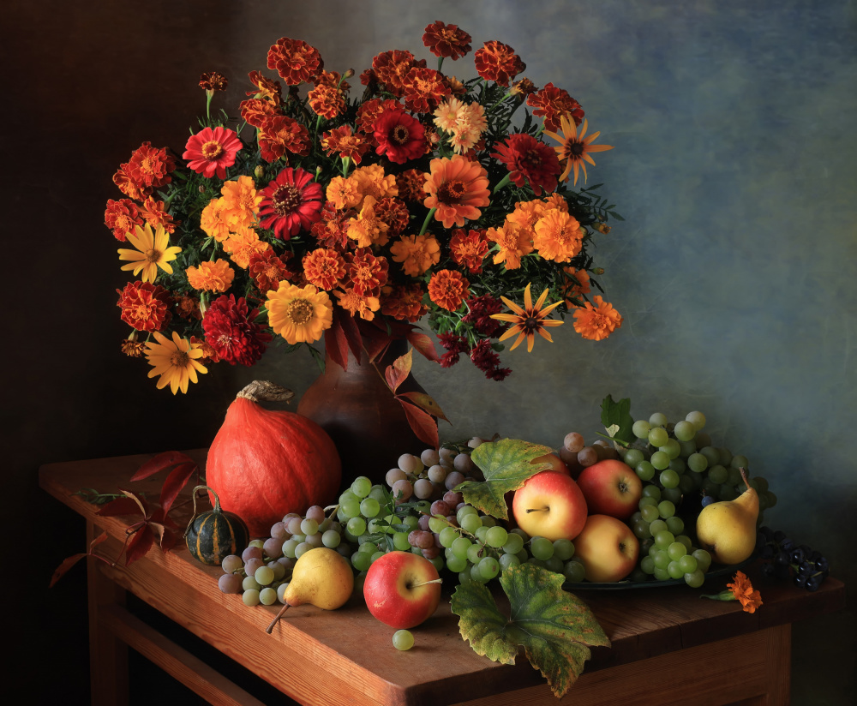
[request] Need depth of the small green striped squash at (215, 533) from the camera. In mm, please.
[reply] around 1168 mm
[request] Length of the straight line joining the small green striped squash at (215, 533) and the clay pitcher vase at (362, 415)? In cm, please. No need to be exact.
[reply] around 23 cm
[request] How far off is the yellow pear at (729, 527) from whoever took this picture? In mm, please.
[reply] around 1108 mm
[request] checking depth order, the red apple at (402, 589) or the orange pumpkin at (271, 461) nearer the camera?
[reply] the red apple
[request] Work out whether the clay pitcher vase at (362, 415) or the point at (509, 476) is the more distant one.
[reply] the clay pitcher vase at (362, 415)
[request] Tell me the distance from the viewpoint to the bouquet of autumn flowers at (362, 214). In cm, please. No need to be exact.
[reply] around 119 cm
